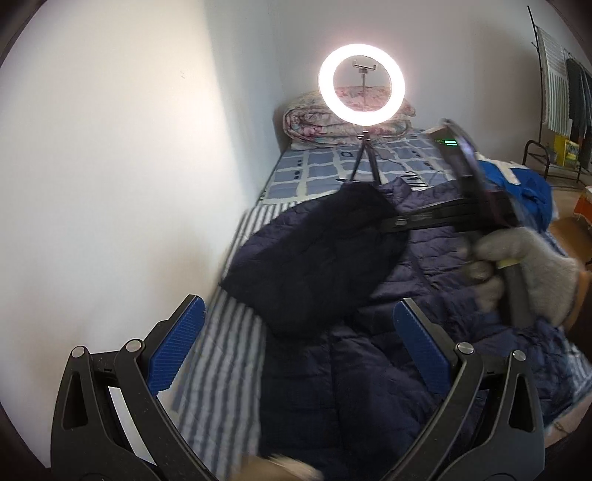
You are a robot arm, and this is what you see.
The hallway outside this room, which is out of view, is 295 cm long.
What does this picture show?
A dark navy quilted garment is spread out on a bed with a lit ring light on a tripod behind it, while a gloved hand holds a gripper device on the right.

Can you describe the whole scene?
The view looks over a bed with striped and patterned bedding, where a dark navy padded garment is laid out between two black gripper fingers with blue pads. A glowing ring light stands on a black tripod near a folded floral quilt, and a rack with hanging items is at the far right. A hand in a grey glove holds another dark device on the right side.

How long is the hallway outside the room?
The hallway is 295 cm long.

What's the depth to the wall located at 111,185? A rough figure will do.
21cm

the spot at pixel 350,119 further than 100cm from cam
no

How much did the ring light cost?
Can't tell from the photo.

